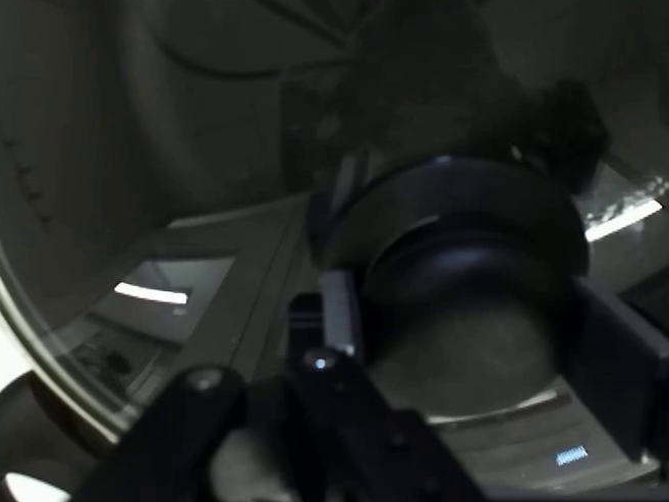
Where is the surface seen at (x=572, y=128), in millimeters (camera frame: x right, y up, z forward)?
(85, 44, 268)

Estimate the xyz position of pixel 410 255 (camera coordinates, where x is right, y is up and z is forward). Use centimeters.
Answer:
(1.6, -0.1, 15.6)

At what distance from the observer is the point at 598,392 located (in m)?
0.152

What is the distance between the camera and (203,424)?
10.8 cm

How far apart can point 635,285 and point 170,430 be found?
182mm

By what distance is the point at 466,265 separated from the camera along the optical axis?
152 millimetres

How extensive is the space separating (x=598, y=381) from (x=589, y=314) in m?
0.014

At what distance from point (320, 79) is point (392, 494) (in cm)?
21.0

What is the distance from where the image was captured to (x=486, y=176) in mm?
166

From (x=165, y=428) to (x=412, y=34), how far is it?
202 millimetres

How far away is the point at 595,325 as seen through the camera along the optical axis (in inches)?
6.02

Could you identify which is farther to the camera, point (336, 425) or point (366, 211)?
point (366, 211)

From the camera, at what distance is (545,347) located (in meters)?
0.157

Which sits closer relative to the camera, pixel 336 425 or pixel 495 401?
pixel 336 425

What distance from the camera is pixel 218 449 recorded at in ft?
0.351

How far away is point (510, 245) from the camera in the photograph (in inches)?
6.10

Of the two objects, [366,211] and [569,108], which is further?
[569,108]

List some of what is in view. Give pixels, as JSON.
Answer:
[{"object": "pot handle", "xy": [18, 453]}, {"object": "lid", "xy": [156, 132]}]
